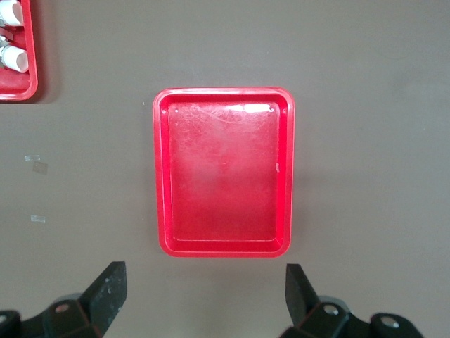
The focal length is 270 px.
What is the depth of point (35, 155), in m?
0.563
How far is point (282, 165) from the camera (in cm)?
53.9
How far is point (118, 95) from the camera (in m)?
0.540
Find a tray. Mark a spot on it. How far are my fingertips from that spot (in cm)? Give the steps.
Where the fingertips would meet: pixel (208, 269), depth ≈ 16.4 cm
Tray: pixel (223, 140), depth ≈ 54.6 cm
Ahead = object depth − fingertip depth = 54.6 − 16.4 = 38.2 cm
Right of the fingertips ≈ 0.5 cm
Down from the fingertips ≈ -11.9 cm
Straight-line distance = √(ahead² + right² + down²) = √(38.2² + 0.5² + (-11.9)²) = 40.0 cm
